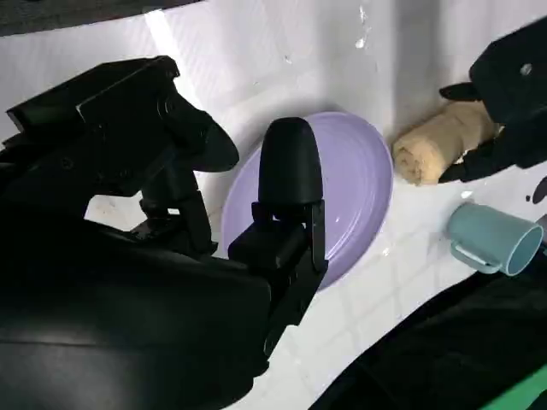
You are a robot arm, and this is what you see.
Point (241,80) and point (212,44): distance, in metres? About 0.034m.
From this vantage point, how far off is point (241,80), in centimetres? About 26.4cm.
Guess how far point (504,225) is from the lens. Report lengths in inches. About 18.1in.
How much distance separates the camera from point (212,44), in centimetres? About 24.3cm.
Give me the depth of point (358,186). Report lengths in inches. About 14.6in.
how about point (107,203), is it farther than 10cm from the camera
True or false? True.
